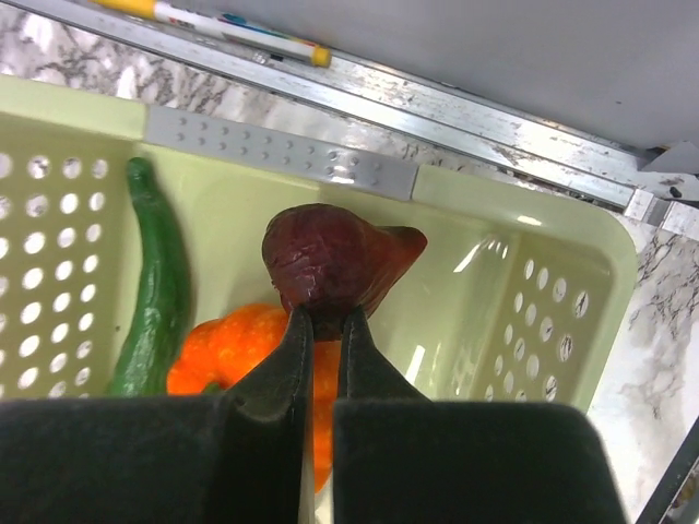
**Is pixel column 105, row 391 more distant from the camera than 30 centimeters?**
no

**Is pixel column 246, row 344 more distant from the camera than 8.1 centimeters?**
yes

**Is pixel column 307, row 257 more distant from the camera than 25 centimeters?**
no

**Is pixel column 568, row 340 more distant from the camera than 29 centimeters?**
no

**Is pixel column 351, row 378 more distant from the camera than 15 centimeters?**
no

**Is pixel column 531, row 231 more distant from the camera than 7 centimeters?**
yes

